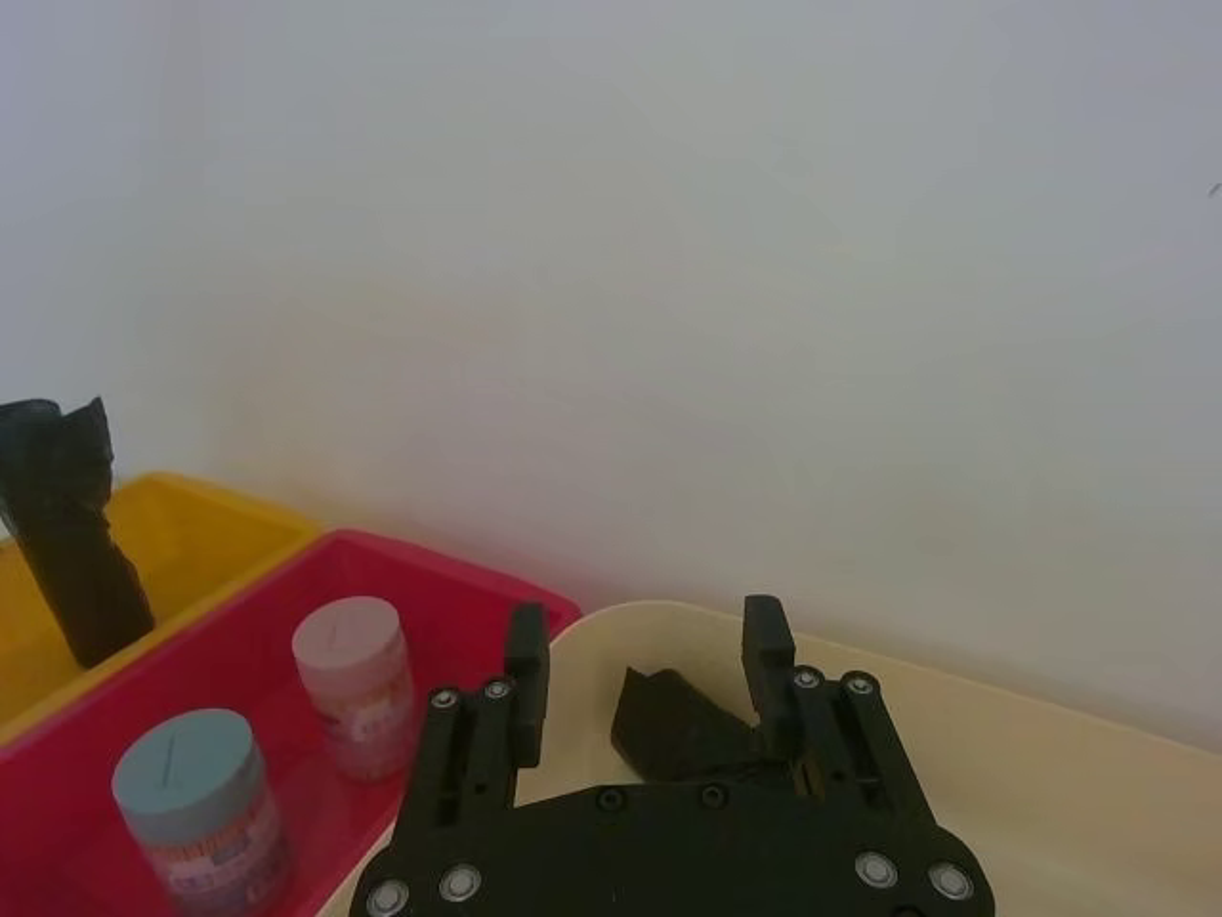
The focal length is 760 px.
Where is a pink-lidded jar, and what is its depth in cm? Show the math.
Position in the image: (350, 648)
Opposite edges: (336, 600), (386, 777)
Span in the image = sqrt((386 - 336)^2 + (777 - 600)^2) = 184 px
Real span: about 9.1 cm
Depth = focal length * real span / span in the image = 760 * 9.1 / 184 = 37.6 cm
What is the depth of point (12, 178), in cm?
55.1
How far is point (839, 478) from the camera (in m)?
0.35
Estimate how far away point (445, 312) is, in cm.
41.7
